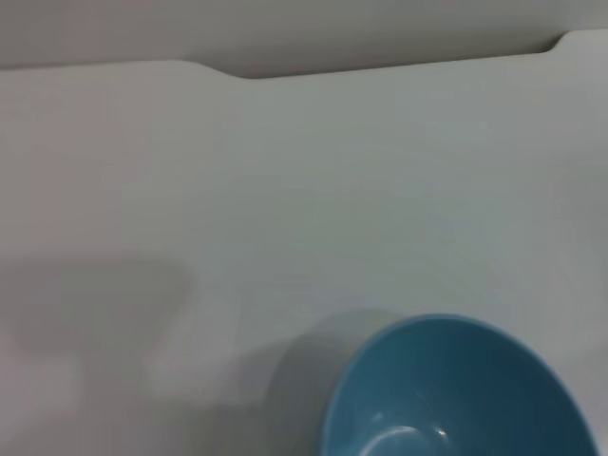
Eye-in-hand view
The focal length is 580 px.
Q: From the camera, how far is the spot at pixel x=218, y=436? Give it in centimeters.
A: 30.3 centimeters
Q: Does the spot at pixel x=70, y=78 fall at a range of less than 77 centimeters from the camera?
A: yes
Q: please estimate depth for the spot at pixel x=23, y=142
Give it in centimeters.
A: 34.9 centimeters
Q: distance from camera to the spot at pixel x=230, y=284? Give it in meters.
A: 0.344 meters
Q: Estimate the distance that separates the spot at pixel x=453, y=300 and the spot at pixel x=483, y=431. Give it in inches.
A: 3.6 inches
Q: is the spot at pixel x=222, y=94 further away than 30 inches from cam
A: no
